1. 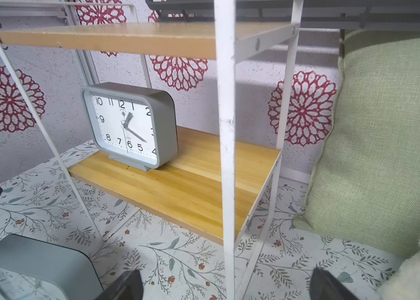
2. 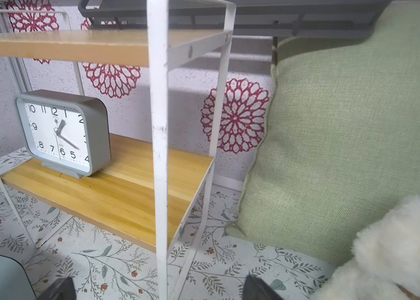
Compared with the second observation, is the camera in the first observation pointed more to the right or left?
left
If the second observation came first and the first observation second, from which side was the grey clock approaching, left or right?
left
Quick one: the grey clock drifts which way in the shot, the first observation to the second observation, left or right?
left
